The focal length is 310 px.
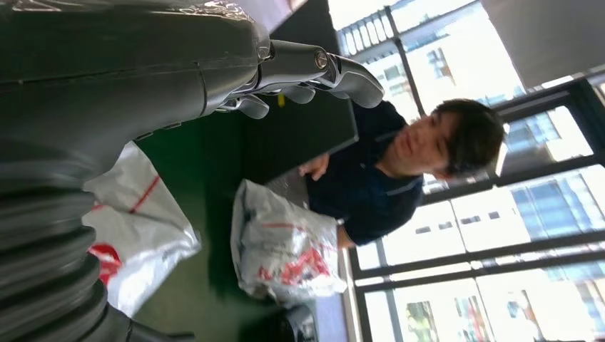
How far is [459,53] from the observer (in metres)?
3.372

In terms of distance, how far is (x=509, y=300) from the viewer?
9.033ft

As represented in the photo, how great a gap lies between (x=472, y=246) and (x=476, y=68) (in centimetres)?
186.2

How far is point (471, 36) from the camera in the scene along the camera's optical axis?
3333 mm

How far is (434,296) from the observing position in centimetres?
306.9

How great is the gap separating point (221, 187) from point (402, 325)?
322.0 centimetres

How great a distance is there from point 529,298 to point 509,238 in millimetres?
532

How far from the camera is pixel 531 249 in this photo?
2.752m

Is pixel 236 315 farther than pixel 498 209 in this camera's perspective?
No

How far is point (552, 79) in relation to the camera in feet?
9.072

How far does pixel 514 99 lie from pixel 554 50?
503mm

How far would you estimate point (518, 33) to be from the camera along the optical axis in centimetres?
294.9

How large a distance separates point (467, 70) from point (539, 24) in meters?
0.686

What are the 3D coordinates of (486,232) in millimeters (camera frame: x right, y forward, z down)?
(1806, 3023, 582)

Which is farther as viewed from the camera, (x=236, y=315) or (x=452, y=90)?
(x=452, y=90)

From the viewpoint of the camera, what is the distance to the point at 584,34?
8.661 ft

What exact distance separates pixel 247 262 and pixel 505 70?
3.567 metres

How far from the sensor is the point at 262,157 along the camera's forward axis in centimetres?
59.8

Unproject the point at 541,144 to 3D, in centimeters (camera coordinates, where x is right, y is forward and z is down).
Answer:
(228.9, 293.4, -28.0)

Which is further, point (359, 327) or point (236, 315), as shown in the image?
point (359, 327)

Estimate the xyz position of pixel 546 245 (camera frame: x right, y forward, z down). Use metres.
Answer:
(2.148, 2.695, 0.635)
